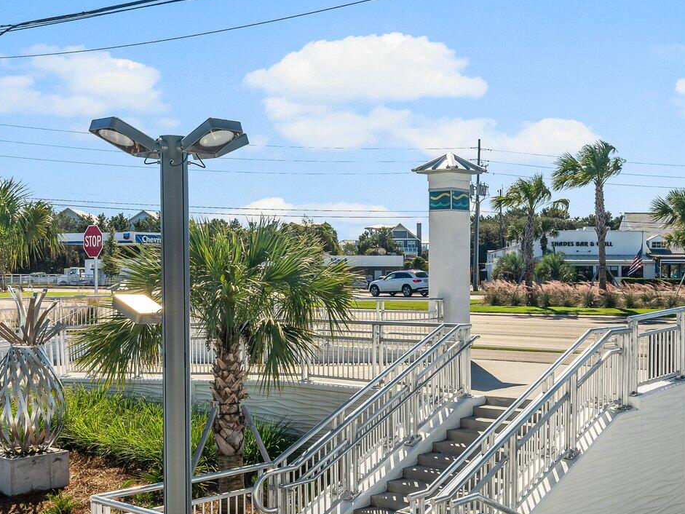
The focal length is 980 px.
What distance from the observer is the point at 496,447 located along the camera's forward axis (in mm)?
9690

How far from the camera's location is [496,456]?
977 cm

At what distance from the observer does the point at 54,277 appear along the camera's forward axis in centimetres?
6808

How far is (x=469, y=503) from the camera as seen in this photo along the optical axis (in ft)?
29.5

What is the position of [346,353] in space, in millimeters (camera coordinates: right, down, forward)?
(70, 1478, 15059)

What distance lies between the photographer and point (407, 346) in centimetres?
1453

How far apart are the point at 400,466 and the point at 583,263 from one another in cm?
5953

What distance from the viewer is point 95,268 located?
36.6 m

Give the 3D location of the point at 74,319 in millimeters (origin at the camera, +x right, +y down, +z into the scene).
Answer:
(-4822, 1172, 18668)

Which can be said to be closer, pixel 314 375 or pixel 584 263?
pixel 314 375

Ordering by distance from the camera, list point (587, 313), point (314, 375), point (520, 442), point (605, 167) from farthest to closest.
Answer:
point (605, 167)
point (587, 313)
point (314, 375)
point (520, 442)

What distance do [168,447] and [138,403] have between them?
9977mm

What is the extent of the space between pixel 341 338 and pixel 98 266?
33710 mm

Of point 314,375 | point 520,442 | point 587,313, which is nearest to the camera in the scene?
point 520,442

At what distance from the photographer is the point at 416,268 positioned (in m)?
69.2

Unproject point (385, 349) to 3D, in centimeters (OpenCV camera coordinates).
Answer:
(65, 138, 1459)

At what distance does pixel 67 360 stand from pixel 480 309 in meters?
20.7

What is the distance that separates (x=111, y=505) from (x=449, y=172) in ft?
26.7

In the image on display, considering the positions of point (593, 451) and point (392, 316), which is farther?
point (392, 316)

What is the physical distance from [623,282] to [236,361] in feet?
126

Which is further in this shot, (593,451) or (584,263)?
(584,263)

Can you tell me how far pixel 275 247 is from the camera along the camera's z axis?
473 inches

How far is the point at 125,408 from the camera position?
51.1 ft
